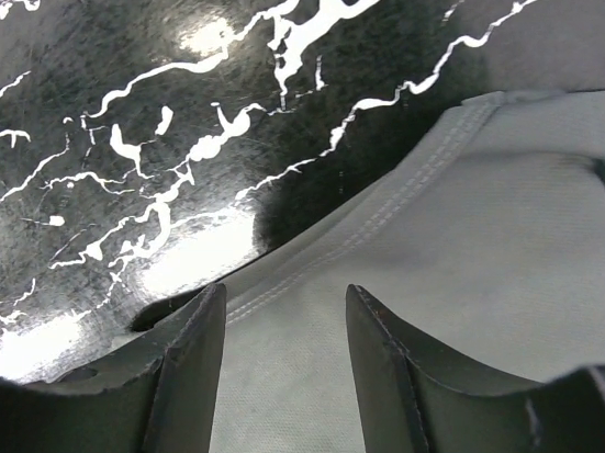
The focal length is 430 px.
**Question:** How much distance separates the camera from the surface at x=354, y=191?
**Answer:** 173 mm, roughly.

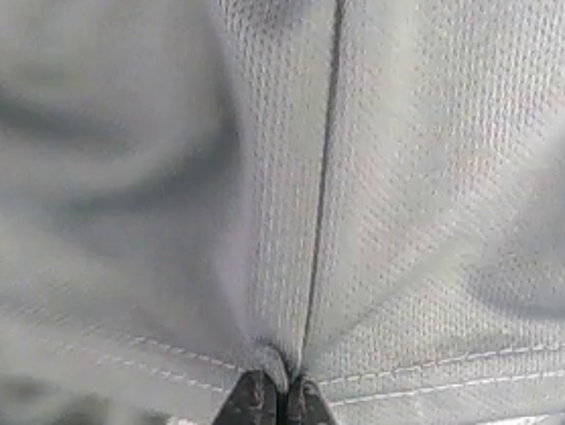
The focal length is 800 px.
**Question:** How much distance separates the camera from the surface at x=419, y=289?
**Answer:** 152 mm, roughly.

